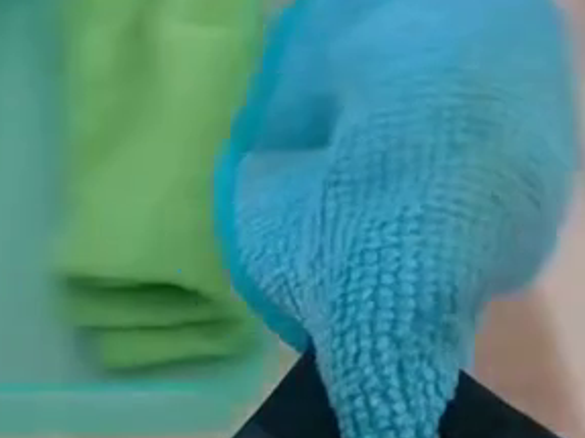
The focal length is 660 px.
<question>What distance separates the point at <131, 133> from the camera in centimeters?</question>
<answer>25.9cm</answer>
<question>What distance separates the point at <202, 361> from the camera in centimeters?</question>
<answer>23.6cm</answer>
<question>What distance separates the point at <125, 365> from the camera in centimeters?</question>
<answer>23.3cm</answer>
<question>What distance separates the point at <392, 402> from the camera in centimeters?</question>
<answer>7.6cm</answer>
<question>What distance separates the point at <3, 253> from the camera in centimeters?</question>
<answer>26.1cm</answer>
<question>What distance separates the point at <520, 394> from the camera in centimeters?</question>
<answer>23.6cm</answer>
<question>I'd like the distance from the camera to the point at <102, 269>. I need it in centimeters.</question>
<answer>22.3cm</answer>
